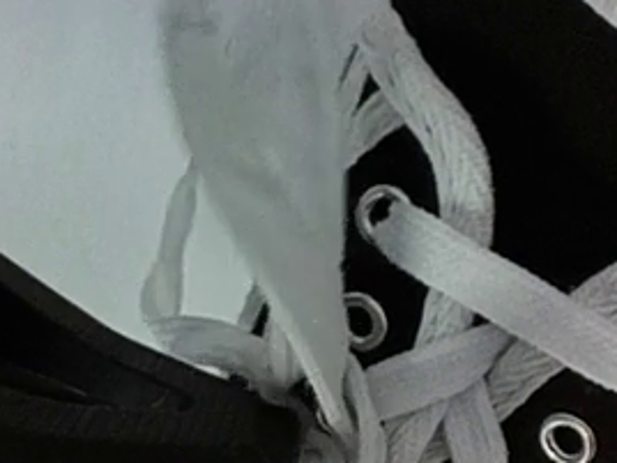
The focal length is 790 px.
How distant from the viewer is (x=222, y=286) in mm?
214

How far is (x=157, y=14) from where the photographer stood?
0.20 m

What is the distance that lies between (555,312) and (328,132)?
42mm

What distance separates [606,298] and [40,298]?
0.278 ft

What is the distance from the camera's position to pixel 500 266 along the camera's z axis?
9.7 cm

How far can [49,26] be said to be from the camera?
0.807 ft

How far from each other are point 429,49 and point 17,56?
0.21 m

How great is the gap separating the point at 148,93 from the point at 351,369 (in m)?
0.13

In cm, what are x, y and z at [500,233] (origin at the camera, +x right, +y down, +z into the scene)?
(2.5, 0.0, 10.1)

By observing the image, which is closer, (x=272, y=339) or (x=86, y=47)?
(x=272, y=339)

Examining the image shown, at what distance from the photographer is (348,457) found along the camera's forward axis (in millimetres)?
109

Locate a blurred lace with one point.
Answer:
(268, 132)

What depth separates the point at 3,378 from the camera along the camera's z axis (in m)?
0.12

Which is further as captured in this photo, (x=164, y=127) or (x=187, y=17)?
(x=164, y=127)

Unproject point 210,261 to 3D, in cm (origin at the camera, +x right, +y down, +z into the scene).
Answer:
(-2.7, 0.8, 21.6)

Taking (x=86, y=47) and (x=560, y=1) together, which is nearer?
(x=560, y=1)

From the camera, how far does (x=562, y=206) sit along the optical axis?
96 mm

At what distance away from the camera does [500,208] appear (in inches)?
3.96
